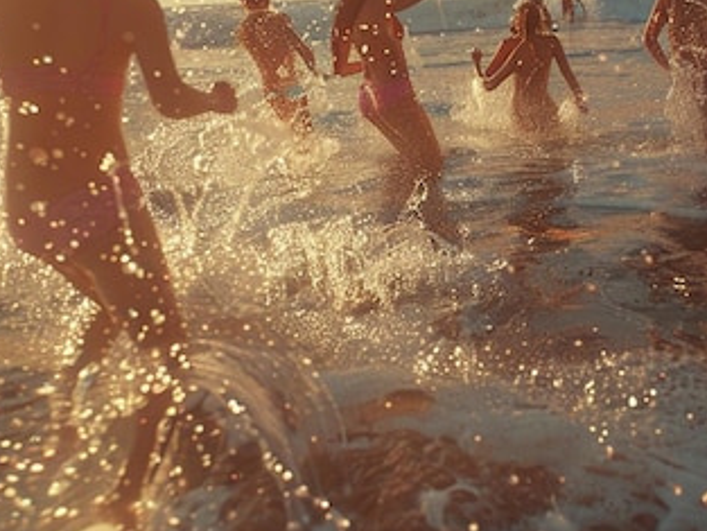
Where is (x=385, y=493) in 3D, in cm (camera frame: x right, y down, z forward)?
(13, 88, 308)

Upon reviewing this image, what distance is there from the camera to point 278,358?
450 centimetres

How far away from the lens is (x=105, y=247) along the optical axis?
3089mm

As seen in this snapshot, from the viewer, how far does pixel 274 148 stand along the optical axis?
1084 cm

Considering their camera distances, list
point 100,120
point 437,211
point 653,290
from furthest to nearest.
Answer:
point 437,211 > point 653,290 > point 100,120

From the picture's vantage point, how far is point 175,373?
10.6ft

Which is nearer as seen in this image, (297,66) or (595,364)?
(595,364)

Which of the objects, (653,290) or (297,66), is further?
(297,66)

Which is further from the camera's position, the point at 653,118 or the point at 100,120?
the point at 653,118

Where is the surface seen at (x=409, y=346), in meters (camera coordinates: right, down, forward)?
(0.32, 0.45, 4.35)

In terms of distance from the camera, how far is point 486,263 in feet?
18.5

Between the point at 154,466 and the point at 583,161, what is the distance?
6.87 meters

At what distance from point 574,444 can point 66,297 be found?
4092 mm

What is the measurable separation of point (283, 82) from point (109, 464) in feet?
22.6

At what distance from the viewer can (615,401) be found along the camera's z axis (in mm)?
3501

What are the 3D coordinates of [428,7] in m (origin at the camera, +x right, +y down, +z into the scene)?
(4.38, -14.92, 45.87)

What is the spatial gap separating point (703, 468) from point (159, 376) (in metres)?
2.13

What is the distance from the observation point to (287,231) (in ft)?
22.4

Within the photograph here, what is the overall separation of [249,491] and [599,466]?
140 cm

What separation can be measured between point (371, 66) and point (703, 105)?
375 centimetres

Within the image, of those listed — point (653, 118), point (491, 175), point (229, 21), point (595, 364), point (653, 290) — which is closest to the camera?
point (595, 364)

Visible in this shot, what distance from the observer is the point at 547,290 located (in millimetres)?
5001

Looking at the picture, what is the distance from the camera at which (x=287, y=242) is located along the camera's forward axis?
6.53 meters
